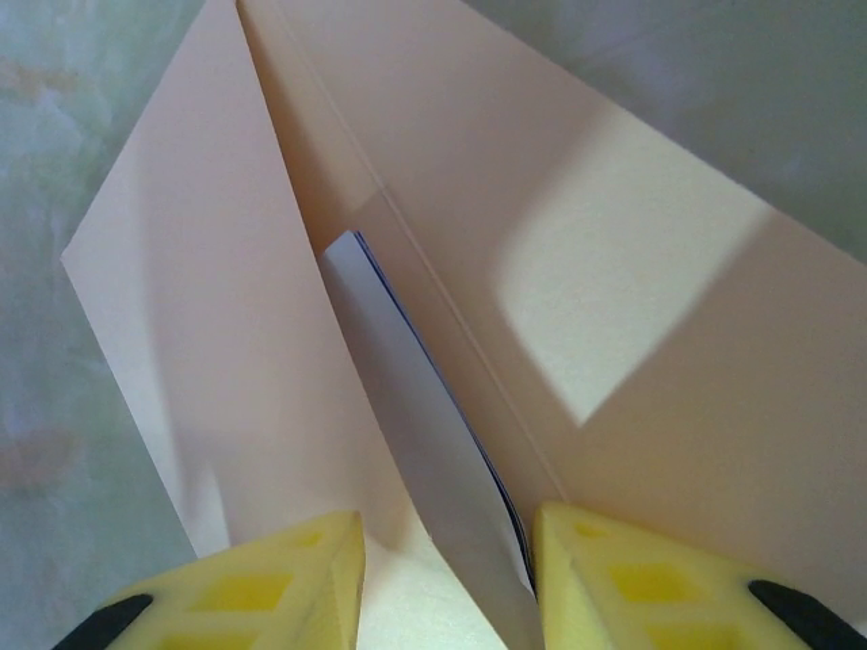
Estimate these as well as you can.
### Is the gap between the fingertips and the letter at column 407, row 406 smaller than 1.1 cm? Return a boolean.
False

